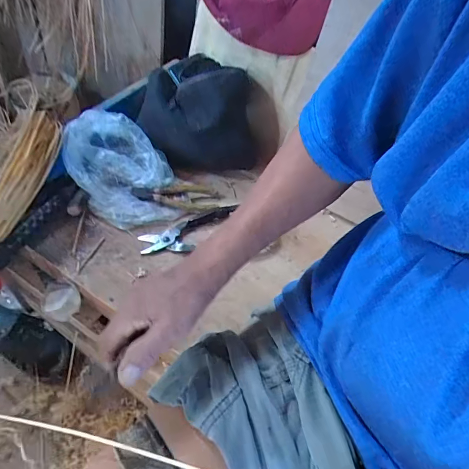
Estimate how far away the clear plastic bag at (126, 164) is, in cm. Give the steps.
Edge pixels: (87, 109), (160, 221)
True size ≈ 22.4 cm
Size in pixels = sqrt((160 - 87)^2 + (221 - 109)^2) = 134 px
Focal length ≈ 370 px
Distance = focal length * true size / size in pixels = 370 * 22.4 / 134 = 61.9 cm
